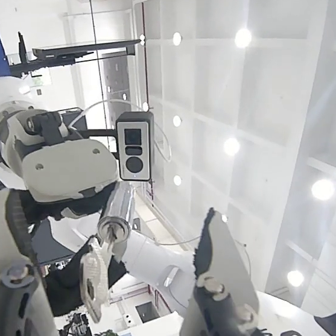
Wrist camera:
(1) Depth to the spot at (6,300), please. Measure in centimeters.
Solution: ~6.9 cm
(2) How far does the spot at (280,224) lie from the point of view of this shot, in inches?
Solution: ~174.0 in
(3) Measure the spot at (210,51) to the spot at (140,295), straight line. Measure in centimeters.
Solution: ~496.0 cm
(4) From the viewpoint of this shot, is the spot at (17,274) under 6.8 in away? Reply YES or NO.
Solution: YES
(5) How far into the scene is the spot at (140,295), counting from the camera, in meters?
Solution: ~6.088 m
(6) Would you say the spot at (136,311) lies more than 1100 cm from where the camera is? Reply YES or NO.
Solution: NO
